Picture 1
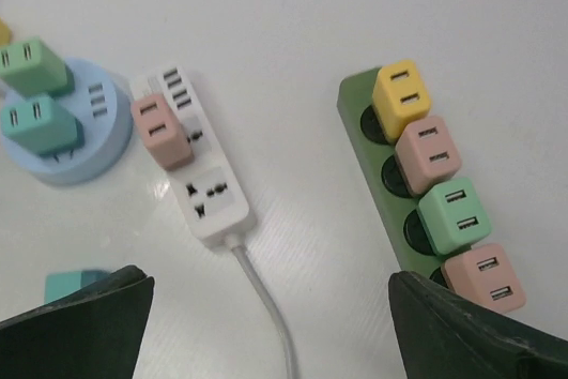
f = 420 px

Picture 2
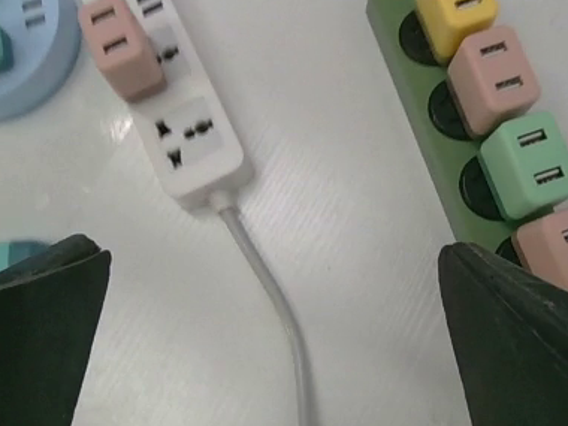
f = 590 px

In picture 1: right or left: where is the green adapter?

Right.

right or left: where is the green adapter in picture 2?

Right.

